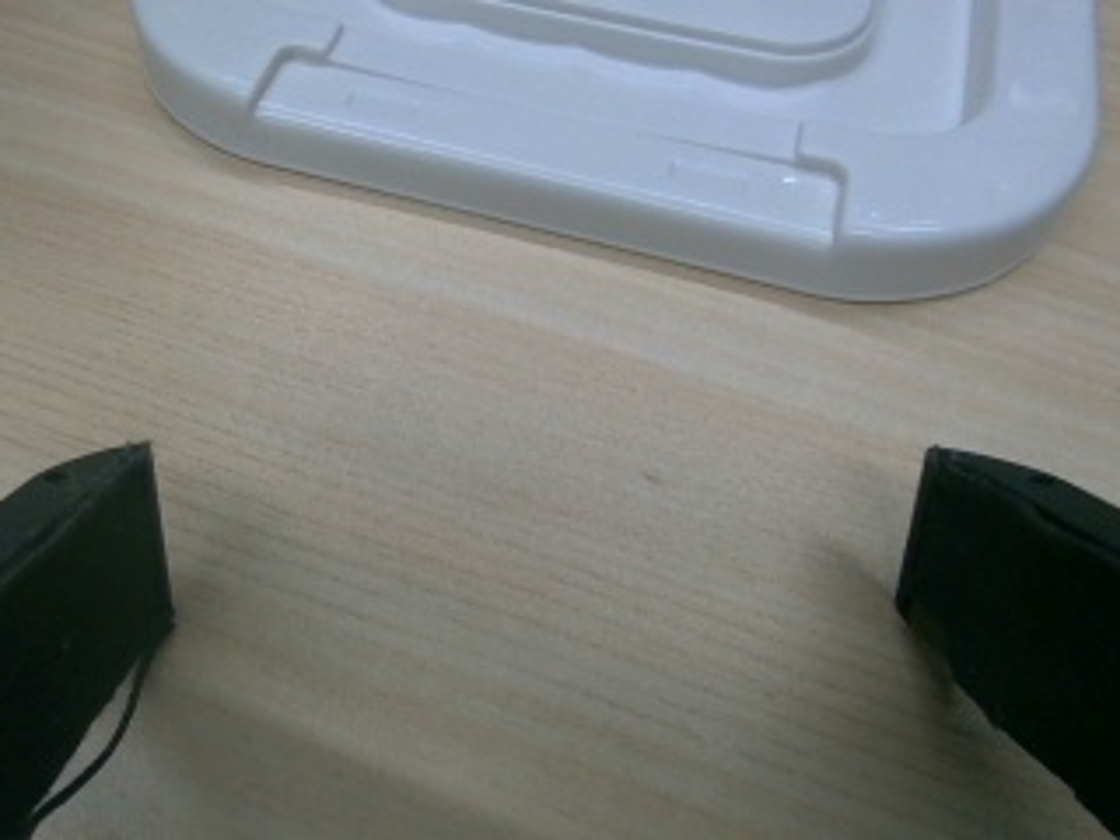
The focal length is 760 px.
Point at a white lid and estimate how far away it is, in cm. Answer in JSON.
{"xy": [827, 148], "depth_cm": 11.7}
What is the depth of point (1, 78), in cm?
14.2
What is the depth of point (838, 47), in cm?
12.9
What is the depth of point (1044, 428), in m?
0.107
